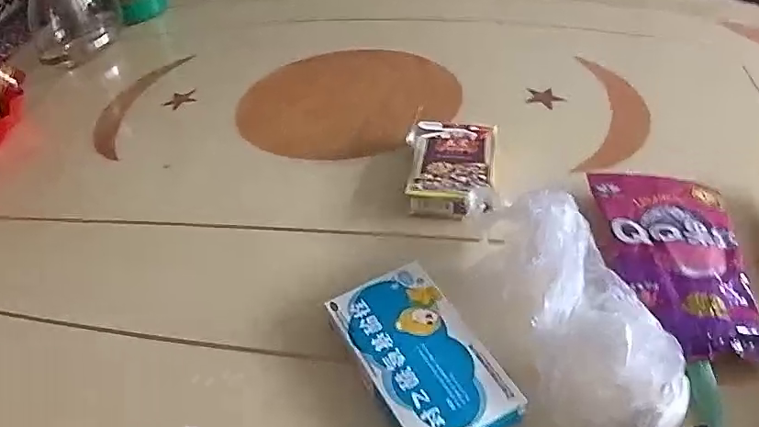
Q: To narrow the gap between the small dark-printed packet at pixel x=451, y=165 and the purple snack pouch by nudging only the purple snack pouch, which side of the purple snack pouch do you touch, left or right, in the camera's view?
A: right
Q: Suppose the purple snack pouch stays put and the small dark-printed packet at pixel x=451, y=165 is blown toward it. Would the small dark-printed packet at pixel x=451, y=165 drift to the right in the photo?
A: yes
